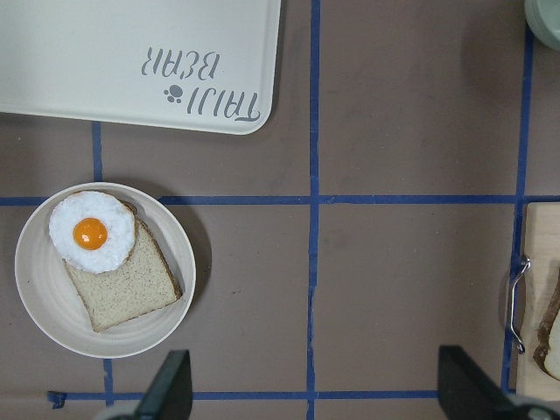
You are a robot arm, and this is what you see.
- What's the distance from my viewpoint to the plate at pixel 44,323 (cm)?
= 45.4
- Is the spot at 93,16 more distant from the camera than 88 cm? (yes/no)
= no
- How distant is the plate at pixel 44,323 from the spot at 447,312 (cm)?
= 46.2
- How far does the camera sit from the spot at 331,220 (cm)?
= 46.4
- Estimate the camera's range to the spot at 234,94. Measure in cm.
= 44.4
